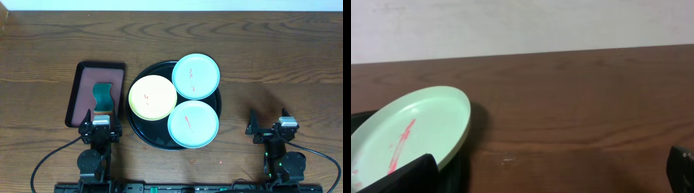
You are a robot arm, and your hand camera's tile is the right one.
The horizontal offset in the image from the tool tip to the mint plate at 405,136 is 21 centimeters left.
